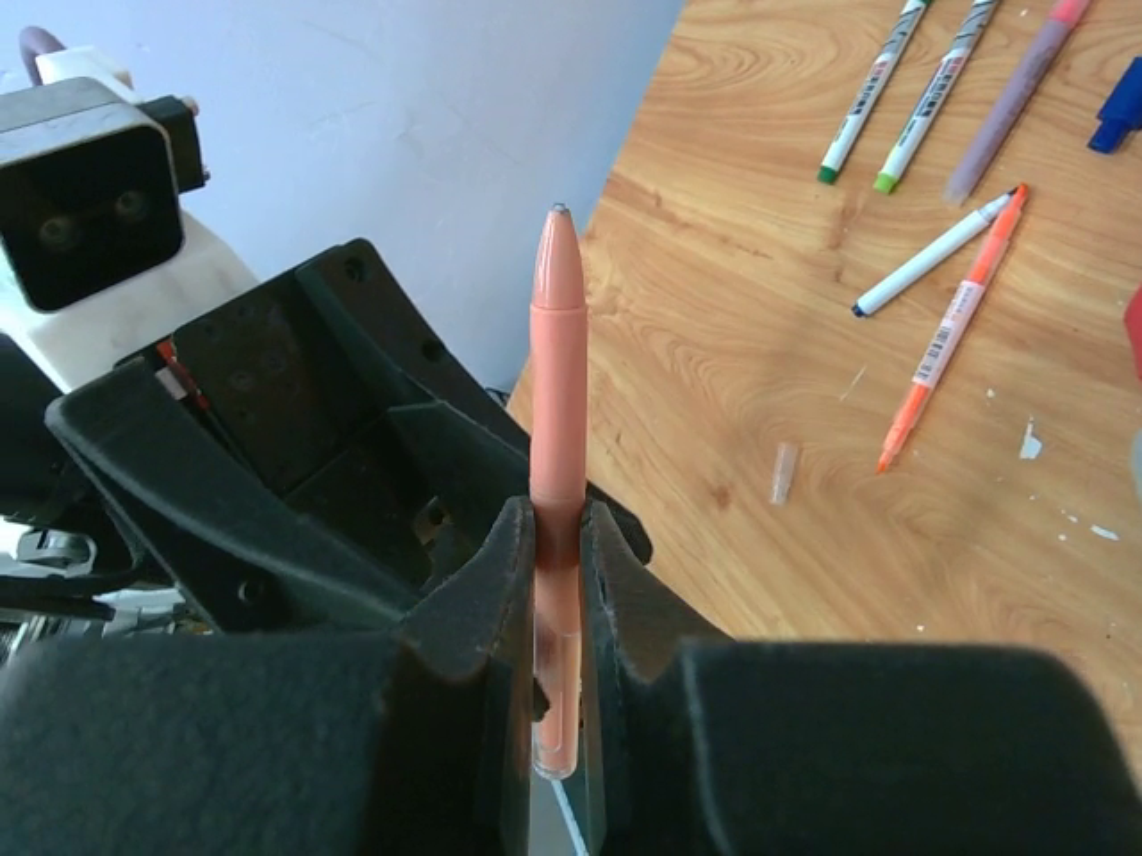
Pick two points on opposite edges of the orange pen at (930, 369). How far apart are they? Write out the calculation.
Actual span ~ 13.6 cm
Edges: (878, 472), (1024, 186)
Span in the image = sqrt((1024 - 878)**2 + (472 - 186)**2) = 321 px
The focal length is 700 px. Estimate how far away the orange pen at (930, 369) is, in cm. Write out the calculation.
Distance from the camera = focal length * actual span / span in the image = 700 * 13.6 / 321 = 29.7 cm
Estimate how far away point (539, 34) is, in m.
0.634
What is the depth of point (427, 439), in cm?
20.1
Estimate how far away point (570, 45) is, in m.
0.644
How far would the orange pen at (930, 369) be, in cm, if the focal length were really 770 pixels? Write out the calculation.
Distance from the camera = focal length * actual span / span in the image = 770 * 13.6 / 321 = 32.6 cm
